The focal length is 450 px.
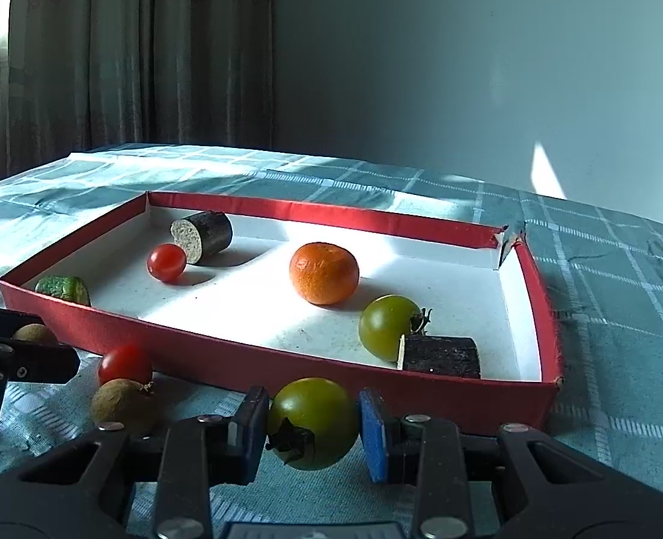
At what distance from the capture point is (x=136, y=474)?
80mm

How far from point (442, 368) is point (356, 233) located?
18.6cm

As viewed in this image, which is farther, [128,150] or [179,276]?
[128,150]

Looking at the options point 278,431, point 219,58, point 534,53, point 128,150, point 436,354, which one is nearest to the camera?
point 278,431

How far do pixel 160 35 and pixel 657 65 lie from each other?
120.2cm

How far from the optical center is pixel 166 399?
0.197 metres

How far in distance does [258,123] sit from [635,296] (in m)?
1.284

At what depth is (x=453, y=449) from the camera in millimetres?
80

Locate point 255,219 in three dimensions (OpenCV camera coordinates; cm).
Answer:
(-6.3, -4.1, 36.8)

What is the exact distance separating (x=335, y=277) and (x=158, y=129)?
1.012 meters

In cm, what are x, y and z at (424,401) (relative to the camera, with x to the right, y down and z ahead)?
(3.9, 5.5, 18.0)

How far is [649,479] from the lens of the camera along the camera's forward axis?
15.4cm

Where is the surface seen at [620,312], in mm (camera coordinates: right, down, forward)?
(223, 30, 295)

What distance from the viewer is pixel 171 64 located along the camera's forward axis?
1028mm

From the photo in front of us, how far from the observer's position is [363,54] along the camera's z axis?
1169 millimetres

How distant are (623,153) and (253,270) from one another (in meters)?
0.948

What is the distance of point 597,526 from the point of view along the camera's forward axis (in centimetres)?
5.0

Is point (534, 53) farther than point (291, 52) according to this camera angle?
No

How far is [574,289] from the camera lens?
326 millimetres

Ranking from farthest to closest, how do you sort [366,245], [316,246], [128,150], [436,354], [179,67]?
1. [179,67]
2. [128,150]
3. [366,245]
4. [316,246]
5. [436,354]

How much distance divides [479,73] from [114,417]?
1.114 m

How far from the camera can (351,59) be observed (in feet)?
3.910

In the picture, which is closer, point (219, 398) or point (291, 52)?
point (219, 398)
